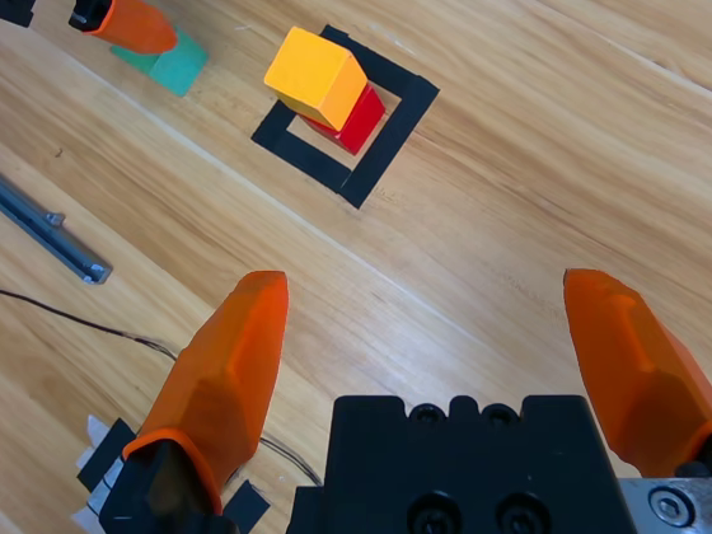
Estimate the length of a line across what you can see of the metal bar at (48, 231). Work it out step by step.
Physical span ≈ 2.6 cm
Endpoints: (39, 243), (62, 216)
Apparent span = √((62 − 39)² + (243 − 216)²) = 35 px
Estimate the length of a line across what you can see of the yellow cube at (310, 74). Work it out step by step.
Physical span ≈ 5.3 cm
Endpoints: (274, 57), (357, 98)
Apparent span = √((357 − 274)² + (98 − 57)²) = 93 px
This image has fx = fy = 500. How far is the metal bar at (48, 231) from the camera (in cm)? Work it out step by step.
Depth = focal length × physical span ÷ apparent span = 500 × 2.6 ÷ 35 = 37.1 cm
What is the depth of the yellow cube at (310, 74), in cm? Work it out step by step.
Depth = focal length × physical span ÷ apparent span = 500 × 5.3 ÷ 93 = 28.5 cm
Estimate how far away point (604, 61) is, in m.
0.333
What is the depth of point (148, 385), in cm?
36.7
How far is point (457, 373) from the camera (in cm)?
33.0
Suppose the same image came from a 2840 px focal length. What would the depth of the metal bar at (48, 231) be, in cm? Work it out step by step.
Depth = focal length × physical span ÷ apparent span = 2840 × 2.6 ÷ 35 = 211.0 cm
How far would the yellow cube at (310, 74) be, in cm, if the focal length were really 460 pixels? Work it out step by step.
Depth = focal length × physical span ÷ apparent span = 460 × 5.3 ÷ 93 = 26.2 cm
